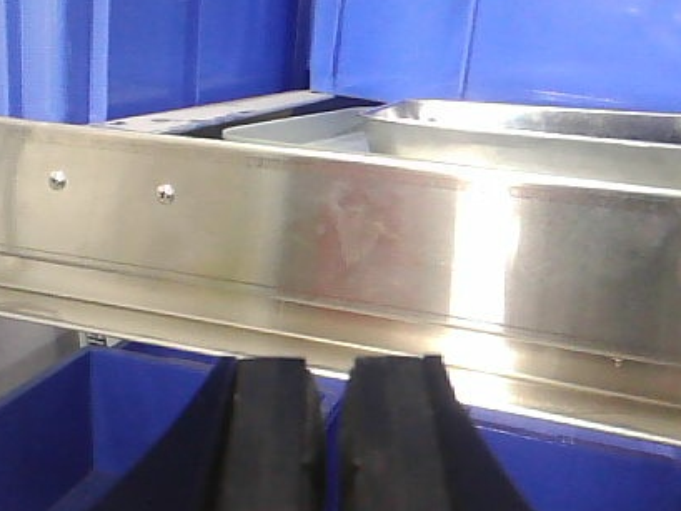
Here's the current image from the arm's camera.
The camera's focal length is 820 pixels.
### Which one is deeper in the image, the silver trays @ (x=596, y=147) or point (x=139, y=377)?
point (x=139, y=377)

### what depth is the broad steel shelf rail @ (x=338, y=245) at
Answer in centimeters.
34.7

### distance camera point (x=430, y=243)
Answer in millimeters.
335

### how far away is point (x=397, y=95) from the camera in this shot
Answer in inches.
24.6

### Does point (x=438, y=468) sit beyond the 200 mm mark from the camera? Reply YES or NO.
NO

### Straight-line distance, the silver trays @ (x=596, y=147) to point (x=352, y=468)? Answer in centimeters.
34.8

